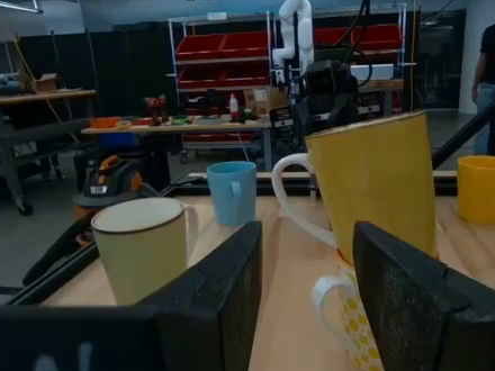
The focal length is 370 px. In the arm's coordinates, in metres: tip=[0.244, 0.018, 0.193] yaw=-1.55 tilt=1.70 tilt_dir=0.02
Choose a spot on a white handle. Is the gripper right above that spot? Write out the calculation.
White handle: pixel (327, 282)
Spot straight below the gripper: below the image
Offset right in the image ≈ 0.025 m
Offset up in the image ≈ 0.172 m
Image right, in the arm's axes = (cos(yaw), sin(yaw)) = (cos(-1.55), sin(-1.55)) = (0.021, -1.000)
Image up, in the arm's axes = (-sin(yaw), cos(yaw)) = (1.000, 0.021)
Move = offset right × image right + offset up × image up = 0.025 × (0.021, -1.000) + 0.172 × (1.000, 0.021) = (0.173, -0.021) m
Goal = tip + move = (0.244, 0.018) + (0.173, -0.021) = (0.417, -0.003) m
Length of the move = √(0.173² + (-0.021)²) = 0.174 m
Lined up (within 0.02 m)? 0.174 ≥ 0.02, so no
